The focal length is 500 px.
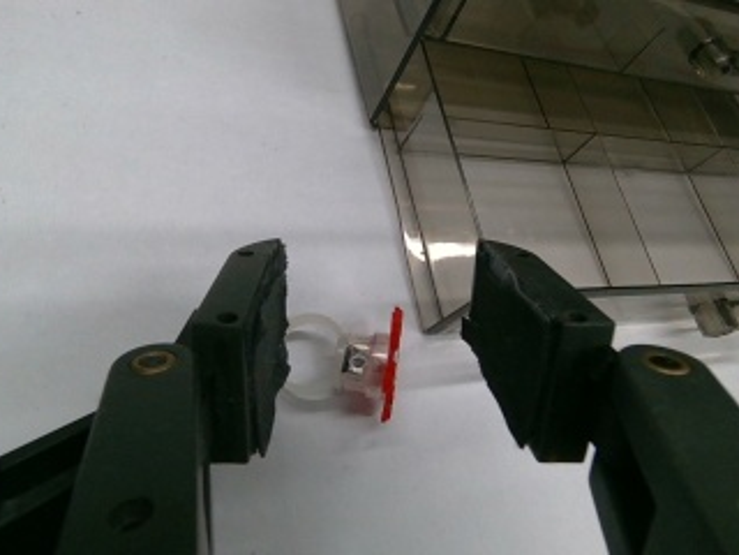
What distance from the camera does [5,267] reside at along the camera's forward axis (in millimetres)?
115

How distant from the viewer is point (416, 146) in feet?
0.523

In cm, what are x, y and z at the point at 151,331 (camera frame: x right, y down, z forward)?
(-5.4, 1.3, 12.0)

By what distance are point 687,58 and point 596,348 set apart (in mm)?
156

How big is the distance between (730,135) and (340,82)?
0.685ft

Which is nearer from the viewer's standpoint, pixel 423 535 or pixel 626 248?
pixel 423 535

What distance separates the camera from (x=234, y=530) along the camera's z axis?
10.8cm

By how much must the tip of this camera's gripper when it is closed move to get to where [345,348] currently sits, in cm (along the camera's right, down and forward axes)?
(-1.0, 1.0, 1.1)

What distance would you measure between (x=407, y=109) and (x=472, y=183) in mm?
38

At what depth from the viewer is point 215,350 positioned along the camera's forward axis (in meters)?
0.069

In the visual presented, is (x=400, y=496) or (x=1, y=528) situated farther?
(x=400, y=496)

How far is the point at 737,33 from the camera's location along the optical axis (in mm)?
172

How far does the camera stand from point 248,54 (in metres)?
0.174

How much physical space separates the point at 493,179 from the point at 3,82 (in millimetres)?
159

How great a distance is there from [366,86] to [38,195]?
0.110 metres

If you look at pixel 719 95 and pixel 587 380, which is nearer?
pixel 587 380

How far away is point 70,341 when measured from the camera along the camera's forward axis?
113mm

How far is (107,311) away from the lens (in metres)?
0.119

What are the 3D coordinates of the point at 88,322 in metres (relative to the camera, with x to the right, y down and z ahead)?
(-0.067, 0.011, 0.116)

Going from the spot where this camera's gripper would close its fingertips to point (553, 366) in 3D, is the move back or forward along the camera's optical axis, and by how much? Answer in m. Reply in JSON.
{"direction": "back", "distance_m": 0.039}

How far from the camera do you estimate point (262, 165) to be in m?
0.155

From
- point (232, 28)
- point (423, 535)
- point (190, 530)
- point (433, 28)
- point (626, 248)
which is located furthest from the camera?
point (626, 248)

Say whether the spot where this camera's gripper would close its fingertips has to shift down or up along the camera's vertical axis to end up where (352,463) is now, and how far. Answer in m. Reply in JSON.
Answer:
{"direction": "down", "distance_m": 0.039}

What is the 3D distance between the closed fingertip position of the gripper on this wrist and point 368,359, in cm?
1.5

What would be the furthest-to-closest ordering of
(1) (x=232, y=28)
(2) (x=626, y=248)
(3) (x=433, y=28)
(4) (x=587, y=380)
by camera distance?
(2) (x=626, y=248) → (1) (x=232, y=28) → (3) (x=433, y=28) → (4) (x=587, y=380)

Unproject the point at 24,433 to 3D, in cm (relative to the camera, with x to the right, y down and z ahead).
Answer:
(-7.3, 3.3, 10.1)

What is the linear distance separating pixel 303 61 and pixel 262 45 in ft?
0.052
